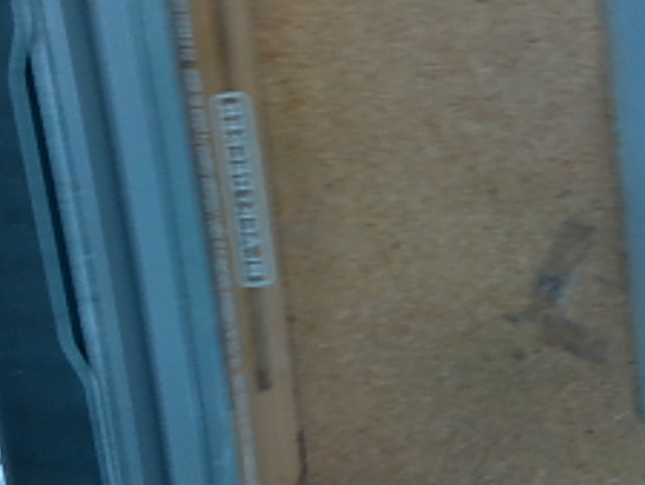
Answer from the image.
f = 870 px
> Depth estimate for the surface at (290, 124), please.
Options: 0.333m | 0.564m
0.333m
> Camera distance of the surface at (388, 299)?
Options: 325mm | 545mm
325mm
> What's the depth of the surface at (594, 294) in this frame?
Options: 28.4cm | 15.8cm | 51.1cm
28.4cm
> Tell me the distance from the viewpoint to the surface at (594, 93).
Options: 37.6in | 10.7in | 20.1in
10.7in
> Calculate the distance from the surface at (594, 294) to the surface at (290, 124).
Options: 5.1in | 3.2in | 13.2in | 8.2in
5.1in
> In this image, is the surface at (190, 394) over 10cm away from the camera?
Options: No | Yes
Yes
